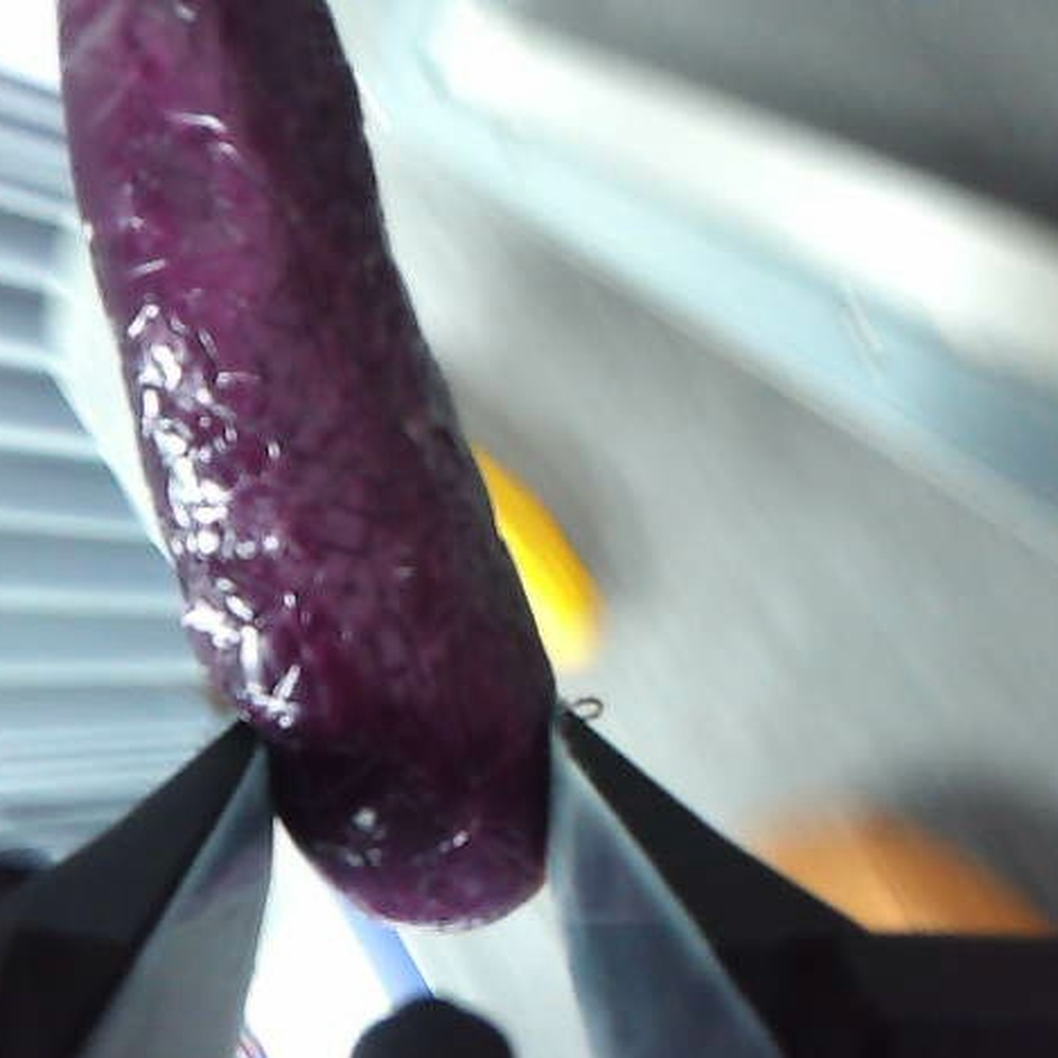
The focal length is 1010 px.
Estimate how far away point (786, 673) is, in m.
0.26
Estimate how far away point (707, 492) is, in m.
0.28
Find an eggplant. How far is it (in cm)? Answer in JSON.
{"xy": [312, 499], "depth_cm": 10.6}
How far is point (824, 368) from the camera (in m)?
0.26
